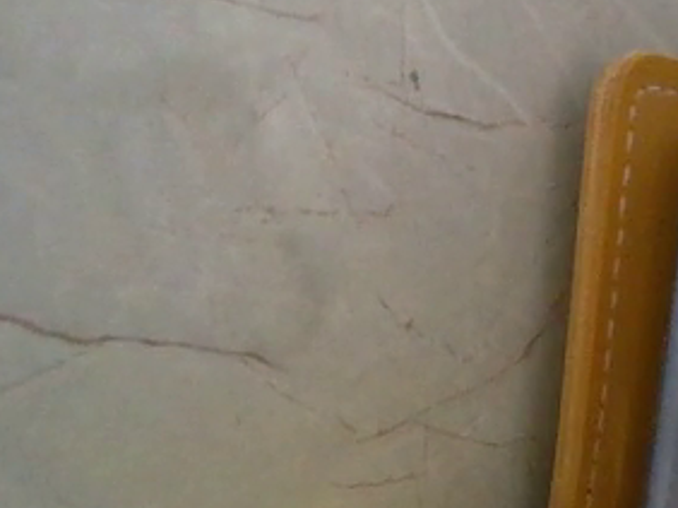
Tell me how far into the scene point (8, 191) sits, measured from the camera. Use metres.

About 0.065 metres.

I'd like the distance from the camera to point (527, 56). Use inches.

It's about 3.4 inches away.

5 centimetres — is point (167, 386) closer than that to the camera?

No

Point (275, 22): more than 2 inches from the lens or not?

Yes

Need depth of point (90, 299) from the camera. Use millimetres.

It's roughly 69 millimetres from the lens.

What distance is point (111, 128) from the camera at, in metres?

It's 0.068 metres away.

